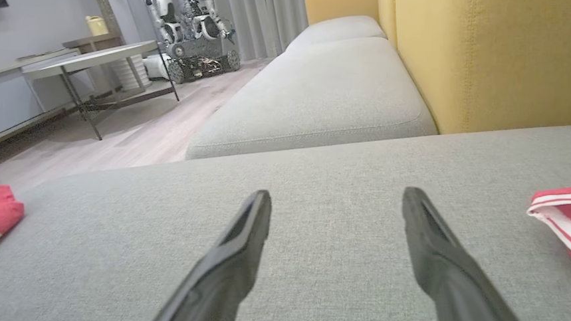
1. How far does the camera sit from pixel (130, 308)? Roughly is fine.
about 29 centimetres
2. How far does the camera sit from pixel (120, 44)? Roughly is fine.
about 324 centimetres
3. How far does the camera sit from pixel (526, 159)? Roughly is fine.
about 34 centimetres
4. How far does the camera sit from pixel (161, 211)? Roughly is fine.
about 41 centimetres
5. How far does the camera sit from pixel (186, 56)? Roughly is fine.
about 340 centimetres
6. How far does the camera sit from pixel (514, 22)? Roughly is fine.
about 45 centimetres
